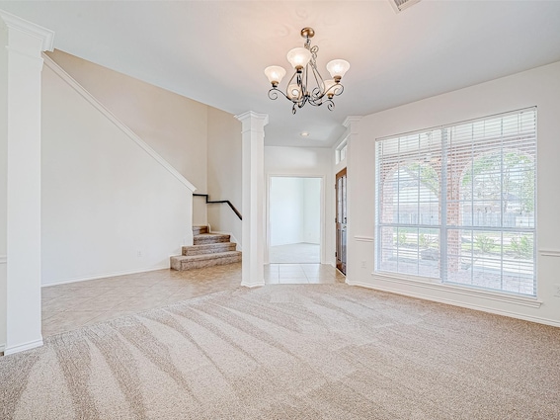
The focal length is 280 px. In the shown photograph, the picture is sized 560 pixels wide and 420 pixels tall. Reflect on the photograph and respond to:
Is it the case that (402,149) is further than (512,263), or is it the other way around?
(402,149)

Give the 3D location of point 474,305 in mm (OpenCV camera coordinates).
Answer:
(2361, 1160, 3292)

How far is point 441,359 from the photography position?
7.10 feet

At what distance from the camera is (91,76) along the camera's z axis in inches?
241

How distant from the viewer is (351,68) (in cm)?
293

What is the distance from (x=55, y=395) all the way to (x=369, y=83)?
3922mm

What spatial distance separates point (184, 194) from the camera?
6.18 metres

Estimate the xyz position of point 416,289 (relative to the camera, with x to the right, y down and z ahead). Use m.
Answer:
(1.89, 1.09, 3.79)

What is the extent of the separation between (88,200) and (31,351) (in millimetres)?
3067

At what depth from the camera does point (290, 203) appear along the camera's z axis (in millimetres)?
10281

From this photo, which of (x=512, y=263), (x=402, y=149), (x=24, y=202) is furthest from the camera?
(x=402, y=149)

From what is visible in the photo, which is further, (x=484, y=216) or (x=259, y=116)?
(x=259, y=116)

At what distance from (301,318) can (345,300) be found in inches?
34.3

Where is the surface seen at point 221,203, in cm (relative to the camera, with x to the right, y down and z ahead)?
(-153, -18, 741)

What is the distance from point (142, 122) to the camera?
688 cm

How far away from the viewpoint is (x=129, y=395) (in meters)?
1.78

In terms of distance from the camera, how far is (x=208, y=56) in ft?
9.03

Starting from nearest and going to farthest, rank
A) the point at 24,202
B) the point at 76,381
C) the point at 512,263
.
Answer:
the point at 76,381 < the point at 24,202 < the point at 512,263

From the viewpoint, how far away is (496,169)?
3.13 meters

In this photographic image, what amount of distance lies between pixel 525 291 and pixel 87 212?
6.29 m

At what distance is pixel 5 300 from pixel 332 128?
4.77 meters

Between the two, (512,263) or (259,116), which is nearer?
(512,263)

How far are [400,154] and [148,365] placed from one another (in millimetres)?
3867
